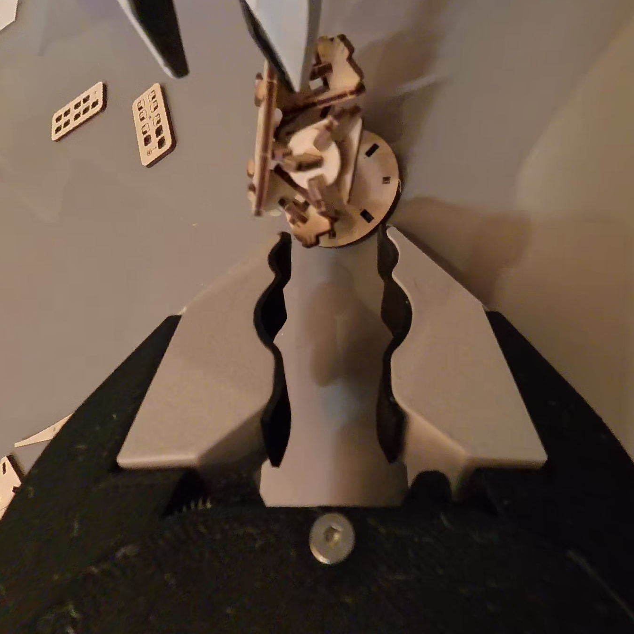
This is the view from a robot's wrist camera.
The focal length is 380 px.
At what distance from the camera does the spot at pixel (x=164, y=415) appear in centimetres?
7.4 cm
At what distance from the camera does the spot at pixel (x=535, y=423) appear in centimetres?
6.9 cm
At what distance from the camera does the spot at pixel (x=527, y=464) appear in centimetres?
6.4 cm
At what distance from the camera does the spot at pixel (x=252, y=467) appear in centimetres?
7.7 cm
